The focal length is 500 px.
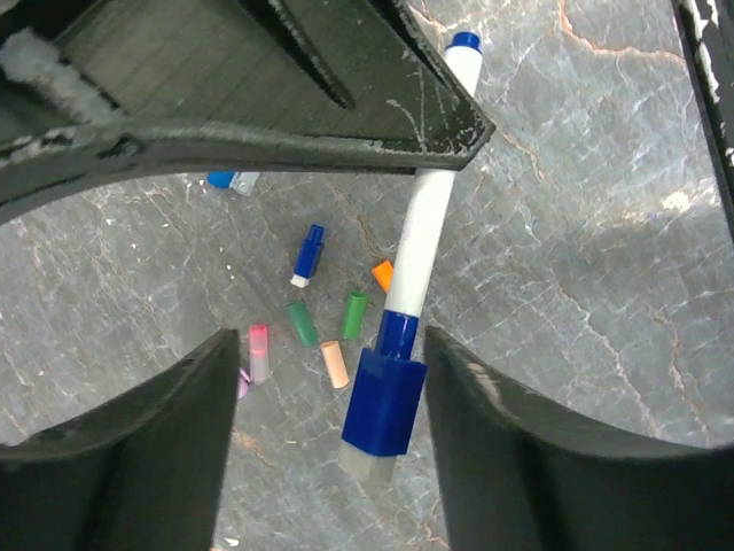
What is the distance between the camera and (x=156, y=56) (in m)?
0.08

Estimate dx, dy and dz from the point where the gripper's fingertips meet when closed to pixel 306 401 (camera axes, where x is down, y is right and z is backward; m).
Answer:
(0.070, -0.032, -0.202)

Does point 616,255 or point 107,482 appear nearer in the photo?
point 107,482

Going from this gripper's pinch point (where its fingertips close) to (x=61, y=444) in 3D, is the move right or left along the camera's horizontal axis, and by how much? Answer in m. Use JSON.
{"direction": "left", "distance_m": 0.032}

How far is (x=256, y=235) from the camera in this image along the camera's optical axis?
0.33 m

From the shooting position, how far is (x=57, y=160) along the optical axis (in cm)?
7.2

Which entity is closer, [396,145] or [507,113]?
[396,145]

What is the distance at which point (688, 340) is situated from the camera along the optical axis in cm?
29.1

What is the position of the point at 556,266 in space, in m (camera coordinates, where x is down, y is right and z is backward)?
(-0.005, 0.110, -0.297)

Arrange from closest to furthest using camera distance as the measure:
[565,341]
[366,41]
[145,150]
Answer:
[145,150] → [366,41] → [565,341]

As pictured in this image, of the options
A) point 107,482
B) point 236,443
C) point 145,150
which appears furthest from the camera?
point 236,443

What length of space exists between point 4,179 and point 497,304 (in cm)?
27.6

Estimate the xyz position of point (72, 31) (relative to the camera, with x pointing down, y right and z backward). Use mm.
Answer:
(-39, -47, -76)

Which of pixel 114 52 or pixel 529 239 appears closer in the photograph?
pixel 114 52

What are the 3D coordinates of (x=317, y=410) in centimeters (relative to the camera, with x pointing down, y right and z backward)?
(9.6, -3.6, -35.1)

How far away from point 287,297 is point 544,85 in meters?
0.20

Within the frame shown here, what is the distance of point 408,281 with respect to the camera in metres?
0.12

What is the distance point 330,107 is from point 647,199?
24.1 cm

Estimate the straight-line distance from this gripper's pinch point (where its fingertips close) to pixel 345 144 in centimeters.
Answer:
6.6

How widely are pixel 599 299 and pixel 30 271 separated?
413 millimetres

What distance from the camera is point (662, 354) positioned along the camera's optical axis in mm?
296

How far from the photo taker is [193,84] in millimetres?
86

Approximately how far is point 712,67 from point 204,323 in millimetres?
338

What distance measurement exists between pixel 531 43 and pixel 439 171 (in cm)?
19.8

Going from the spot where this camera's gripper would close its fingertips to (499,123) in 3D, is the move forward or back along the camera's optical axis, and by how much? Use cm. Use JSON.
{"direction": "forward", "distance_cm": 13.8}

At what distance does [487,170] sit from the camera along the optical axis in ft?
0.96

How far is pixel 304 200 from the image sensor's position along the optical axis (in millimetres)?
319
